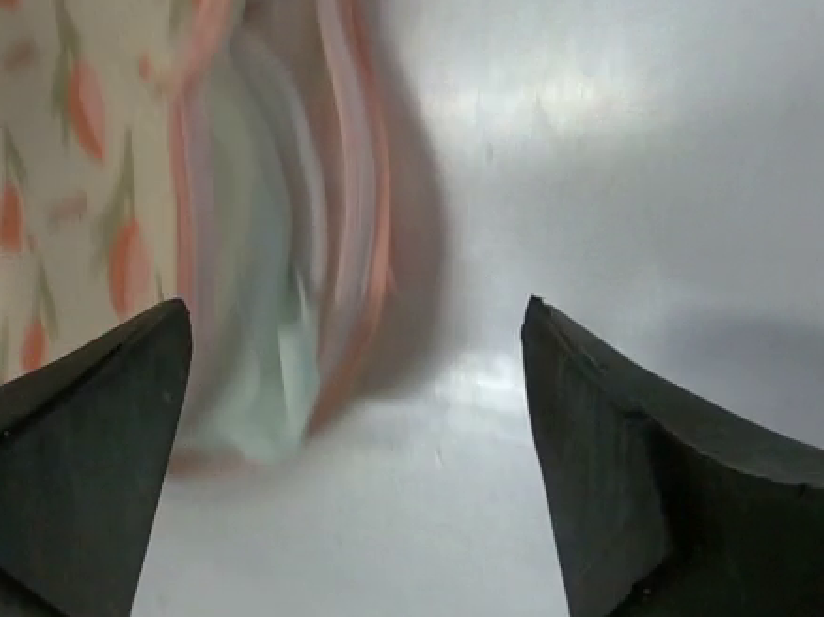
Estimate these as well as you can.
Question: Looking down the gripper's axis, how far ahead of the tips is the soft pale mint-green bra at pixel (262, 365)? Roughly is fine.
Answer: 29 millimeters.

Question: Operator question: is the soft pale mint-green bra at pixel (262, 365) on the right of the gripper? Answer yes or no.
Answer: No.

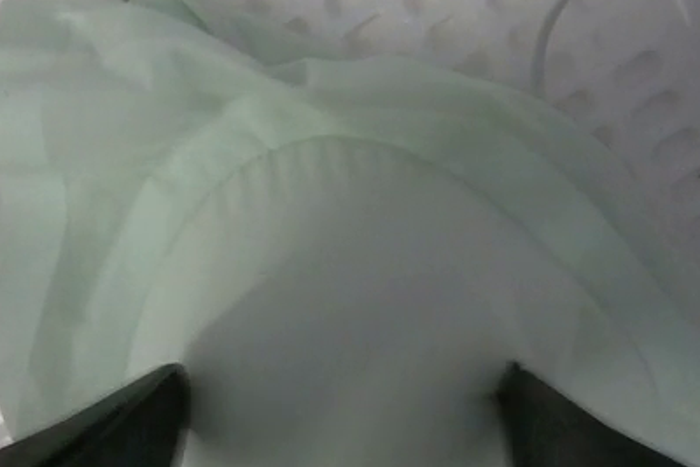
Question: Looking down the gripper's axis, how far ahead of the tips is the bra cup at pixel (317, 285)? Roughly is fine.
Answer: 7 millimeters.

